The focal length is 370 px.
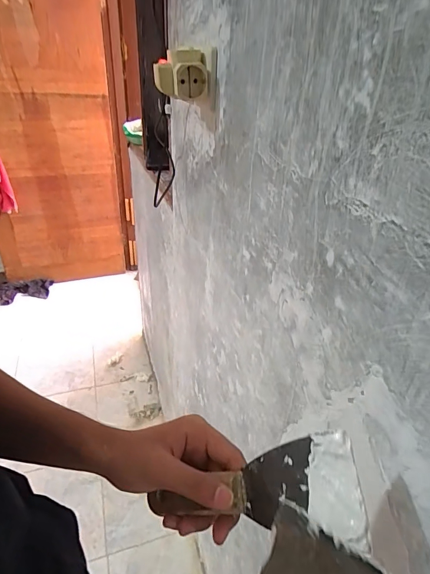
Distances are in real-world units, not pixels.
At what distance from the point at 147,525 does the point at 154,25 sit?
61.69 inches

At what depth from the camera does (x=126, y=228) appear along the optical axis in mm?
2696

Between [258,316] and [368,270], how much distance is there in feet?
0.74

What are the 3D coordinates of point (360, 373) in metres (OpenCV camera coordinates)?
(0.119, 0.071, 0.300)

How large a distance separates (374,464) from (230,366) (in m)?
0.35

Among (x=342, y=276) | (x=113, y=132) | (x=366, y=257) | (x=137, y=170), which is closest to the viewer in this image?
(x=366, y=257)

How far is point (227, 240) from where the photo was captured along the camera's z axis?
0.56 m

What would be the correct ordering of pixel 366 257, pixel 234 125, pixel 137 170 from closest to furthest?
pixel 366 257 → pixel 234 125 → pixel 137 170

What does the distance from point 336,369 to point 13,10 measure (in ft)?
8.03

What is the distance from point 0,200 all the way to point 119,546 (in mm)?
2010

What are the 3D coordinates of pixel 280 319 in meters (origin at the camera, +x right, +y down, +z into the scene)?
(0.076, 0.037, 0.429)

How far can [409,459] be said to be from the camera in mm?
260

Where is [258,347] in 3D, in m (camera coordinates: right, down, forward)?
(0.059, 0.084, 0.506)

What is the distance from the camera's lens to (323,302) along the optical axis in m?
0.34

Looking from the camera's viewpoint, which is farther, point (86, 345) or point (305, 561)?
point (86, 345)

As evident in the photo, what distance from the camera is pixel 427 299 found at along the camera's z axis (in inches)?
8.96

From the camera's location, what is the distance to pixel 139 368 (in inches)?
77.80

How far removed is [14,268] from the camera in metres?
2.49

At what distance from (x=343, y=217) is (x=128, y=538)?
142.0 centimetres

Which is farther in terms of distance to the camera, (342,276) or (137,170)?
(137,170)

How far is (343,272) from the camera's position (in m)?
0.30

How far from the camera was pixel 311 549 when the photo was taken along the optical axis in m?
0.20

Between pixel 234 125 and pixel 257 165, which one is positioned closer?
pixel 257 165
